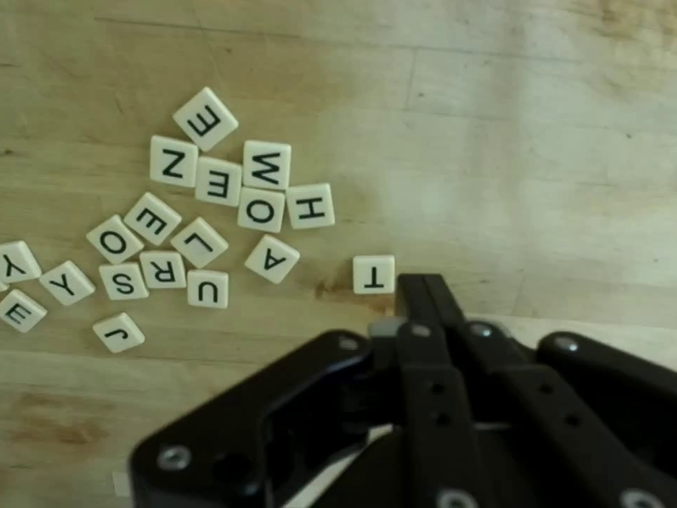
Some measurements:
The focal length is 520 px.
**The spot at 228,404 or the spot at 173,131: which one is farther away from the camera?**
The spot at 173,131

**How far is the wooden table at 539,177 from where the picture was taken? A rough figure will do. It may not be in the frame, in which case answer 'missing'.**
~0.21 meters

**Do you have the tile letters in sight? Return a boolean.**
True

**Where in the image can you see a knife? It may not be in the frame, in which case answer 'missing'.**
missing

